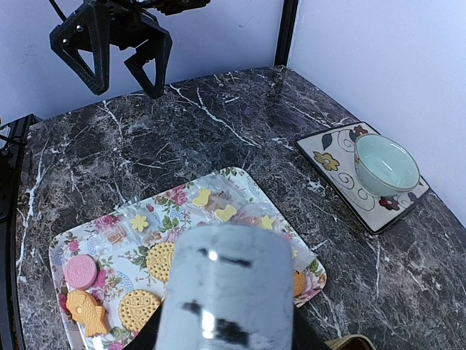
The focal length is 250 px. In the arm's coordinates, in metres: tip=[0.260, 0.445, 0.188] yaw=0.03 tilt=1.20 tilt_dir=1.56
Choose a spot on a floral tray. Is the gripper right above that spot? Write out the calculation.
Floral tray: at (124, 273)
Going straight down, the gripper lands at: (227, 302)
Error right in the picture ~ -0.107 m
Error up in the picture ~ 0.069 m
Picture right, in the arm's axes = (cos(yaw), sin(yaw)) = (cos(0.03), sin(0.03)) = (1.000, 0.030)
Picture up, in the arm's axes = (-sin(yaw), cos(yaw)) = (-0.030, 1.000)
Move = error right * picture right + error up * picture up = -0.107 * (1.000, 0.030) + 0.069 * (-0.030, 1.000) = (-0.109, 0.066) m
Target = tip + move = (0.260, 0.445) + (-0.109, 0.066) = (0.151, 0.511) m
Length of the move = sqrt((-0.109)**2 + 0.066**2) = 0.127 m
Lined up (within 0.02 m)? 0.127 >= 0.02, so no
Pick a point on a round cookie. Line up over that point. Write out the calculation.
Round cookie: at (138, 305)
Going straight down, the gripper lands at: (227, 302)
Error right in the picture ~ -0.080 m
Error up in the picture ~ 0.029 m
Picture right, in the arm's axes = (cos(yaw), sin(yaw)) = (cos(0.03), sin(0.03)) = (1.000, 0.030)
Picture up, in the arm's axes = (-sin(yaw), cos(yaw)) = (-0.030, 1.000)
Move = error right * picture right + error up * picture up = -0.080 * (1.000, 0.030) + 0.029 * (-0.030, 1.000) = (-0.081, 0.027) m
Target = tip + move = (0.260, 0.445) + (-0.081, 0.027) = (0.179, 0.472) m
Length of the move = sqrt((-0.081)**2 + 0.027**2) = 0.085 m
Already lined up (within 0.02 m)? 0.085 >= 0.02, so no
